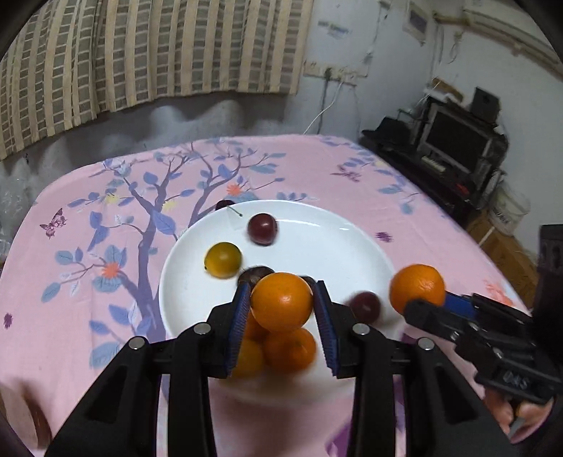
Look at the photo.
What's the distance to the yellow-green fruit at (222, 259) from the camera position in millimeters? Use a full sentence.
The yellow-green fruit at (222, 259) is at a depth of 216 millimeters.
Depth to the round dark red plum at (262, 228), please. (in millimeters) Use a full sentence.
The photo places the round dark red plum at (262, 228) at a depth of 261 millimeters.
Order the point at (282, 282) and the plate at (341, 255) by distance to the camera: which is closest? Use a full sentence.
Looking at the point at (282, 282) and the plate at (341, 255), the camera sits closer to the point at (282, 282).
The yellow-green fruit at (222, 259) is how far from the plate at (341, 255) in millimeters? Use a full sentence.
The plate at (341, 255) and the yellow-green fruit at (222, 259) sit about 150 millimeters from each other.
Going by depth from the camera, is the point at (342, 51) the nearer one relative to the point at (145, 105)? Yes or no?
No.
